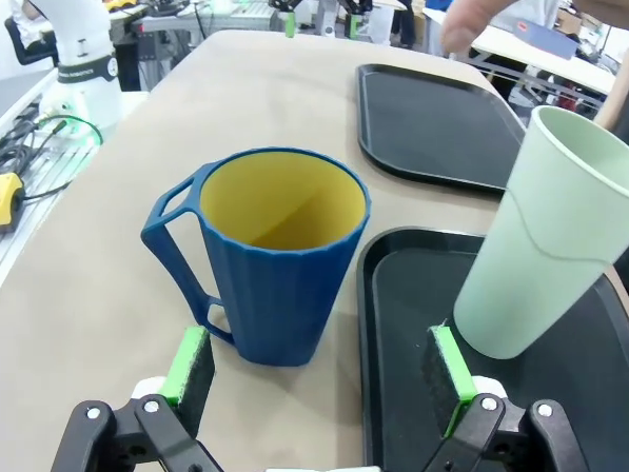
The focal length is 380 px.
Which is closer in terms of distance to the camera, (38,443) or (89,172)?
(38,443)

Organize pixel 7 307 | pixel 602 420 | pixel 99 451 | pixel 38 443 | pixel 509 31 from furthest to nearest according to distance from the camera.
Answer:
pixel 509 31 → pixel 7 307 → pixel 602 420 → pixel 38 443 → pixel 99 451

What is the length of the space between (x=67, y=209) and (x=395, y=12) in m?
4.008

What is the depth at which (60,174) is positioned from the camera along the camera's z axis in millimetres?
564

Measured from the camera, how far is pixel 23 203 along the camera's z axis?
1.649 feet

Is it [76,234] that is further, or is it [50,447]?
[76,234]

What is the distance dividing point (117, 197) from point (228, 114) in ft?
0.634

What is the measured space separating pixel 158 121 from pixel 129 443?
0.433 metres

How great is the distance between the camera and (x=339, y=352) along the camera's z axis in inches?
9.52

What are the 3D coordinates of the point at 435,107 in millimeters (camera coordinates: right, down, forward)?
(185, -198, 544)

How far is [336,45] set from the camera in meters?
0.731

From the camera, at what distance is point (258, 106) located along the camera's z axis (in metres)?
0.483

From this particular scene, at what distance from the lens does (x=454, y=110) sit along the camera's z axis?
0.552 metres

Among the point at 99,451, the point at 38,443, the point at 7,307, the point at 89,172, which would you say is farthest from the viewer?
the point at 89,172

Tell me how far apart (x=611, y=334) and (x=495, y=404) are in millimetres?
297

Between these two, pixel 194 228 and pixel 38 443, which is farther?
pixel 194 228

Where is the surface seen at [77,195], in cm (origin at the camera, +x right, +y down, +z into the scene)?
(-23.6, -4.2, 32.8)

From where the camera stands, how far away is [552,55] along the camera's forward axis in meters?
1.284

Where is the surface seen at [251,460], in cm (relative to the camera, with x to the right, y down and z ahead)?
(-3.6, 12.5, 18.5)

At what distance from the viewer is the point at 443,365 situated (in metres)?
0.109

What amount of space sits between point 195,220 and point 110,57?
0.515 m

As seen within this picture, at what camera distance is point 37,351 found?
0.688 ft

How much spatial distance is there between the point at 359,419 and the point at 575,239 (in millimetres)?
157
